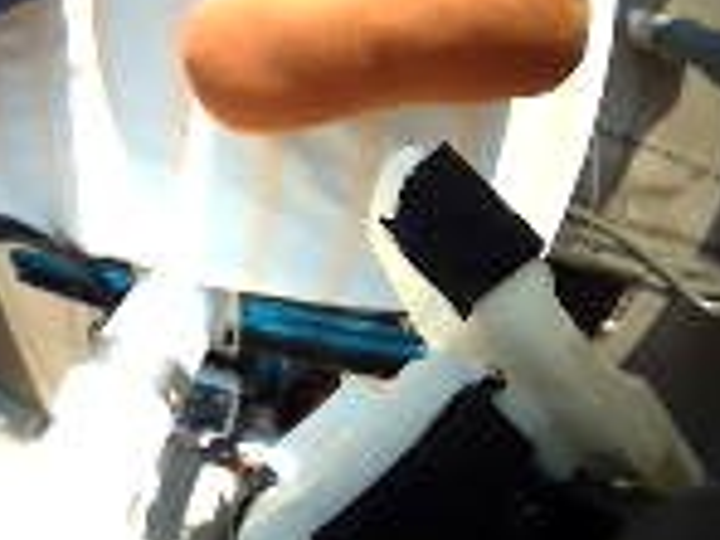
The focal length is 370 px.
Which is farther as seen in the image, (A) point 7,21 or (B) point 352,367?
(B) point 352,367

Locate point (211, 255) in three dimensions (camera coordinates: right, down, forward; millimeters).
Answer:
(-120, -10, 291)

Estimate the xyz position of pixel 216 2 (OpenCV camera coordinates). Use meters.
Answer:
(-0.054, -0.118, 0.128)

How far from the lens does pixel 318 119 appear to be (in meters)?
0.162

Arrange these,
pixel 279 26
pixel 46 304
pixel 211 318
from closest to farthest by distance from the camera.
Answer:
pixel 279 26 → pixel 211 318 → pixel 46 304

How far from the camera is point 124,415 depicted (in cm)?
22.3

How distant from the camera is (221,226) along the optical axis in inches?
10.76

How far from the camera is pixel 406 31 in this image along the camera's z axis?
12.8 centimetres

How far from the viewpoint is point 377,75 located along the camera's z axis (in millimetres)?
142

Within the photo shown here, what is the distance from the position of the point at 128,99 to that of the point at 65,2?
0.090m

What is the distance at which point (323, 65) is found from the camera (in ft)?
0.441

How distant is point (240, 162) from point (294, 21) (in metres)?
0.135

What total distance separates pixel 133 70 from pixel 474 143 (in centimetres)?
23.7

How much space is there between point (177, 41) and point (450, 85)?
6.73 inches

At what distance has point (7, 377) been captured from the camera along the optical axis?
2058 millimetres

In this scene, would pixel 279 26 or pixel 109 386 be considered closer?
pixel 279 26

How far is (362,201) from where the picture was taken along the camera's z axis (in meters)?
0.265

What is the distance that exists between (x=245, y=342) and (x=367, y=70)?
0.382 meters

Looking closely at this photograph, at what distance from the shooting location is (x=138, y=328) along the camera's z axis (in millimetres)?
275

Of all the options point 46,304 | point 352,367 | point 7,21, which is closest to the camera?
point 7,21

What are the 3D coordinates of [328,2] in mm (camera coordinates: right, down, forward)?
(-4, -102, 123)

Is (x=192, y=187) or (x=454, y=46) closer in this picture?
(x=454, y=46)

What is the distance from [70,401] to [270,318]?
241 mm
